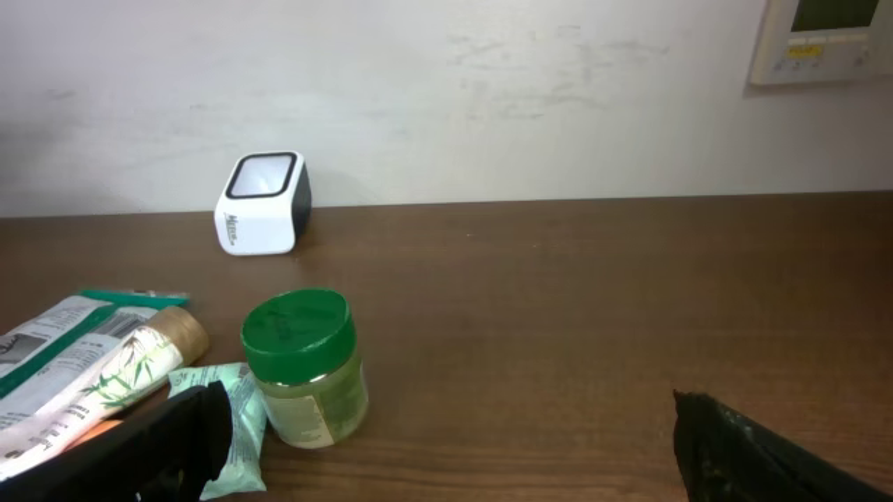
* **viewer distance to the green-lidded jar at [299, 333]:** 0.266 metres
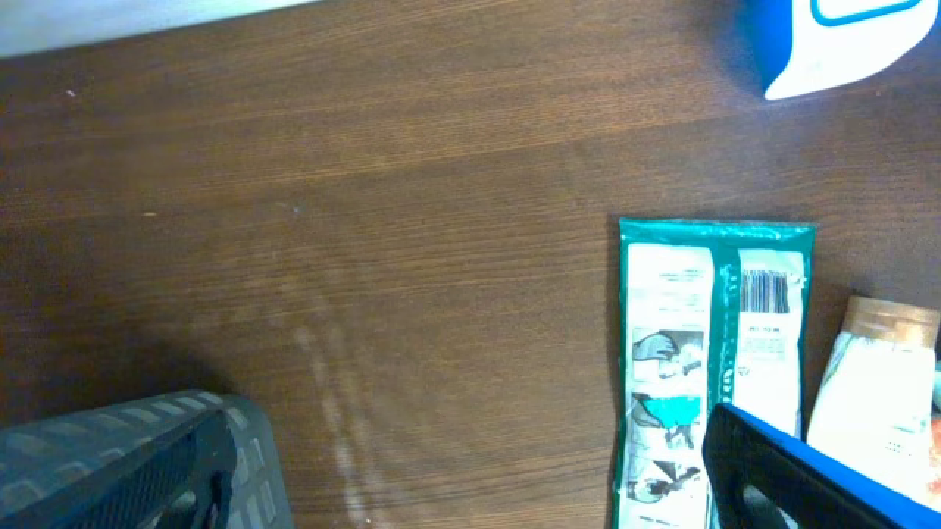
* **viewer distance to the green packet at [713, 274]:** 0.346 metres
